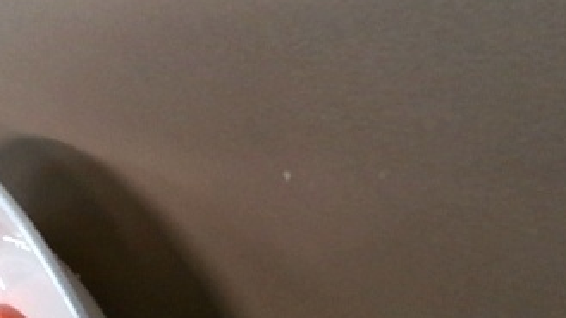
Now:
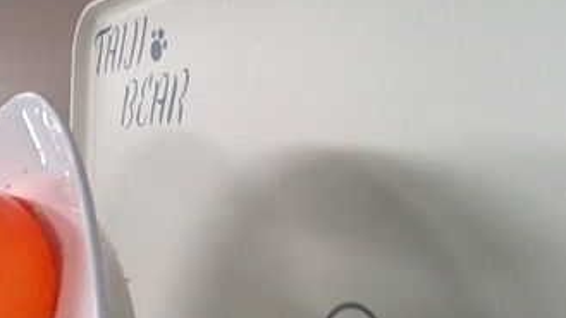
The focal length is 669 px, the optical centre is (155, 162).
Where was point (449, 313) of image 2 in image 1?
out of view
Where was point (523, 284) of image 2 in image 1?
out of view
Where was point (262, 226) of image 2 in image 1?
out of view
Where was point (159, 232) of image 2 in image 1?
out of view
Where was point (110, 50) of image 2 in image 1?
out of view
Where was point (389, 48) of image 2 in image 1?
out of view
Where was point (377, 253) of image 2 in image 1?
out of view
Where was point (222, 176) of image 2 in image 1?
out of view
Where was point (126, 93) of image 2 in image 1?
out of view
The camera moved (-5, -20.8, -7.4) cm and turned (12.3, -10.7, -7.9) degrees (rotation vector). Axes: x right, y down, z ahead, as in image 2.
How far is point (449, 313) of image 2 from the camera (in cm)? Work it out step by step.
In image 1: out of view, so can't triangulate
Depth ≈ 21.0 cm
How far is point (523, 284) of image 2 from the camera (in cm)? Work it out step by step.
In image 1: out of view, so can't triangulate
Depth ≈ 18.9 cm
